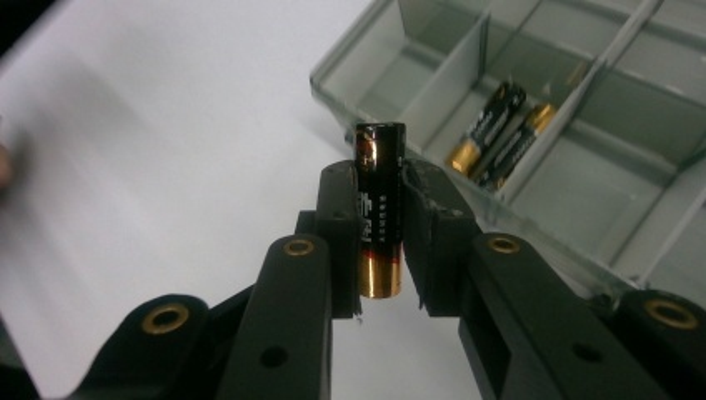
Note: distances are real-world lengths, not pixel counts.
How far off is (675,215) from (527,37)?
8.3cm

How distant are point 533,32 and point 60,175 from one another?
0.318 m

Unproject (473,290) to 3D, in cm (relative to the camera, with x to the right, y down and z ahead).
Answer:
(2.4, 1.8, 7.1)

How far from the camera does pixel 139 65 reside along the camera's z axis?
0.270 m

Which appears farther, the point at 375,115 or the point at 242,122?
the point at 242,122

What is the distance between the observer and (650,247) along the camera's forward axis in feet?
0.409

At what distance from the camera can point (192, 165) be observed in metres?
0.223

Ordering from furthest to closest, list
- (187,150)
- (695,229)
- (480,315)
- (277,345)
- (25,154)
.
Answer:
(25,154) > (187,150) > (695,229) > (480,315) > (277,345)

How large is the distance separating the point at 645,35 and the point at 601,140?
0.188 feet

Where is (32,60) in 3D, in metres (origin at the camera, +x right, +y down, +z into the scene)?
(-0.281, -0.122, 0.316)

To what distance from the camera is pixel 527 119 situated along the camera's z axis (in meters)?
0.161

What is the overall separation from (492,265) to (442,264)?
11 millimetres

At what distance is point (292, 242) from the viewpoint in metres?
0.070

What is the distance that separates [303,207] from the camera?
0.626 ft

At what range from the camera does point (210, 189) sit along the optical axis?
0.213m

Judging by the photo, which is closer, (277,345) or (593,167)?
(277,345)

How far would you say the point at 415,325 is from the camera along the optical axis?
6.24 inches

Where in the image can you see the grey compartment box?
(585, 250)
